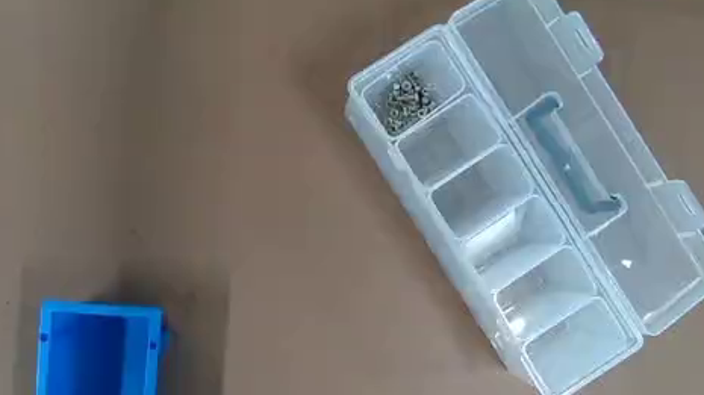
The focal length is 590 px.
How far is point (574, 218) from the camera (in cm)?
53.6
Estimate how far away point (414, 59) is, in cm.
55.9
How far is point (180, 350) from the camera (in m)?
0.626
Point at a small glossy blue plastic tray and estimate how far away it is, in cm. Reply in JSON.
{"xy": [102, 350], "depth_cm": 62.0}
